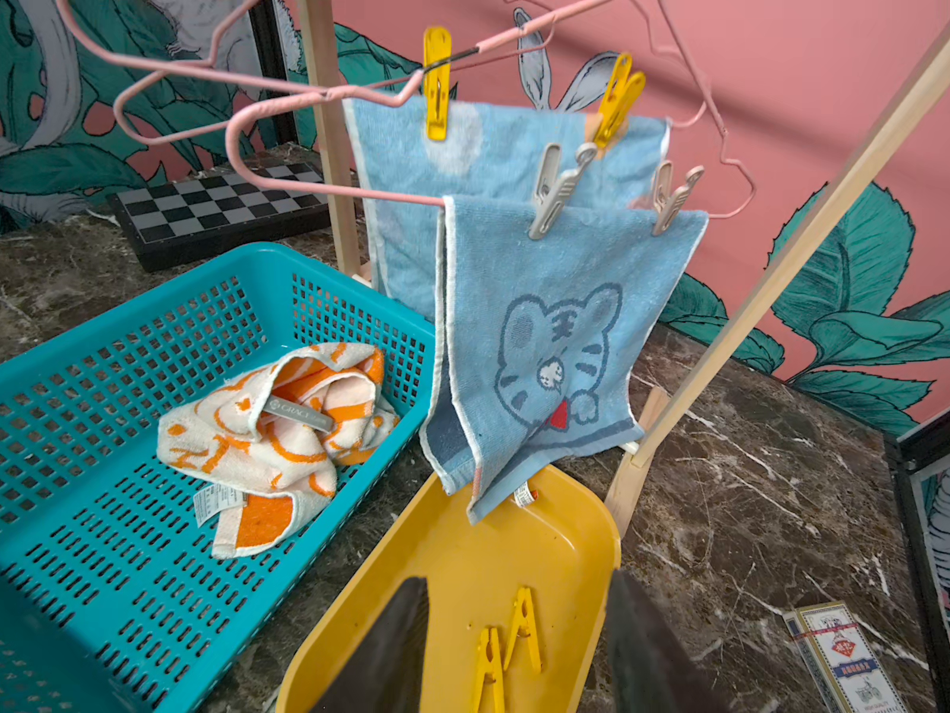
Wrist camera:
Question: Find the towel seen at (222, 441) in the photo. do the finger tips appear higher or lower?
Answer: Lower.

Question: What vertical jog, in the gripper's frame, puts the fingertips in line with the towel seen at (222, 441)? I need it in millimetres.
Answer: down 122

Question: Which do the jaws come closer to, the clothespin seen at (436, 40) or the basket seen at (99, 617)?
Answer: clothespin

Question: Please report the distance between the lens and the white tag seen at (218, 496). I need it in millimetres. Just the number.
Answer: 334

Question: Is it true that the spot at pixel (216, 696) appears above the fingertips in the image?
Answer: No.

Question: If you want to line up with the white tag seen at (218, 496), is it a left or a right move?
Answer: left

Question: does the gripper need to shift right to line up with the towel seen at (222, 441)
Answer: No.

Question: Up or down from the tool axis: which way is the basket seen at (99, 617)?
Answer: down

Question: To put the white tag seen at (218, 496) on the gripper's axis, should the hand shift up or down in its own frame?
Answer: down

